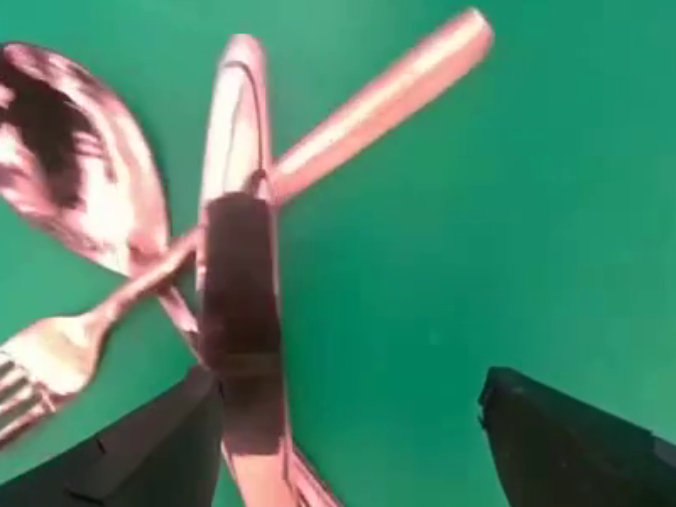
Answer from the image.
- How big is the sideways gap from the hand to the fork at column 19, row 374, and which way? No need to be exact. Write numbers in words.
- left: eight centimetres
- How far must I push the gripper forward so the fingertips line up with the spoon at column 63, row 154? No need to be exact. Write numbers in words.
- three centimetres
- Fingertips to the knife at column 247, row 298, what's the distance? No need to be exact. Write numbers in words.
- three centimetres
- How far does the spoon at column 63, row 154 sit to either side of the jaws? No need to be exact. Write numbers in words.
- left: seven centimetres
